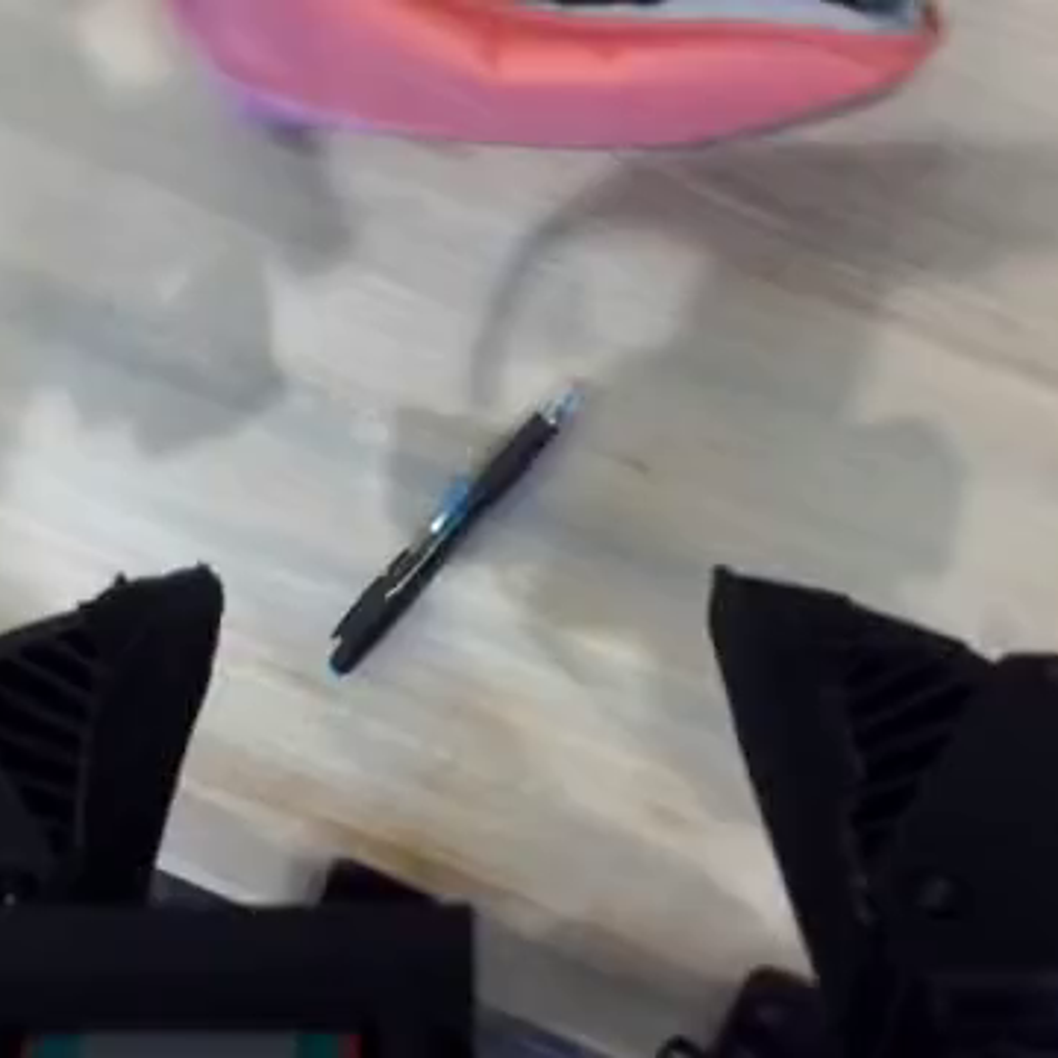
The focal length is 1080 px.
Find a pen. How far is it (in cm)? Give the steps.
Location: (451, 530)
Edge pixels: (330, 661), (568, 389)
Size in pixels = sqrt((568 - 330)**2 + (661 - 389)**2) = 361 px
Real size ~ 13.8 cm
Distance = focal length * real size / size in pixels = 1080 * 13.8 / 361 = 41.3 cm
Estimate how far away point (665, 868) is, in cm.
42.3
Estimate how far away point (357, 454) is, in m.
0.399
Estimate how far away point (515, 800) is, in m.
0.426
